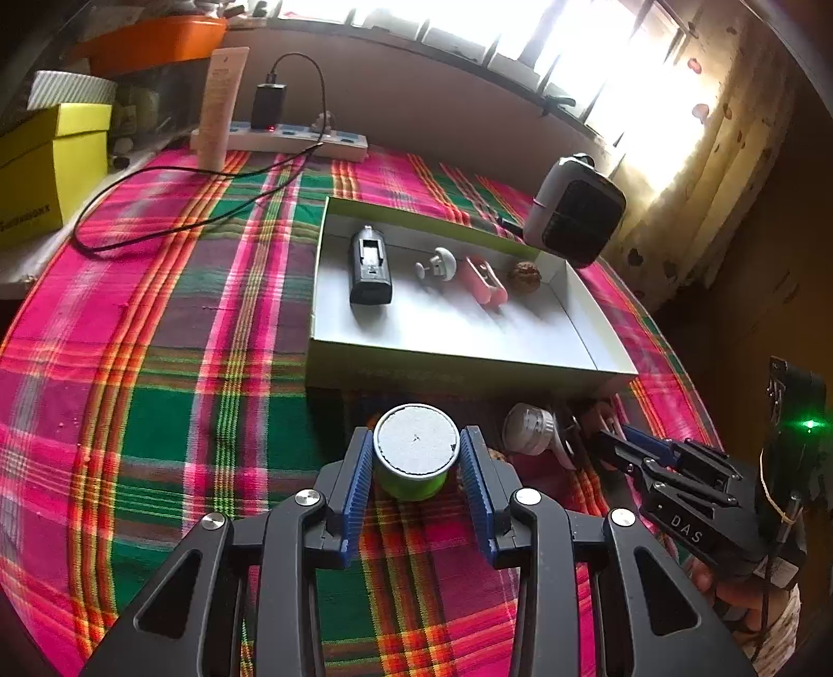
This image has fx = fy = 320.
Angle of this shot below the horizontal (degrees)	43
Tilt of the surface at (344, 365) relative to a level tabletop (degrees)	89
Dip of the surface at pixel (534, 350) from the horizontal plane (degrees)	1
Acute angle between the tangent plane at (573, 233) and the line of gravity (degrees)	4
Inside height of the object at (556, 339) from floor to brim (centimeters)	4
